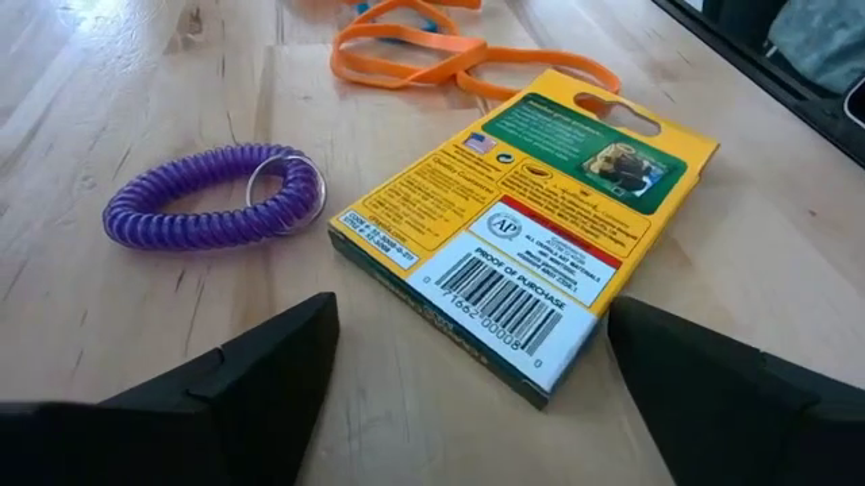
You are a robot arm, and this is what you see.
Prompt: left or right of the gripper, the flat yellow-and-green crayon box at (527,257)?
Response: right

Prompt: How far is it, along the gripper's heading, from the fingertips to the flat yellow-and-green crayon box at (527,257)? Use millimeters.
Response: ~12 millimeters

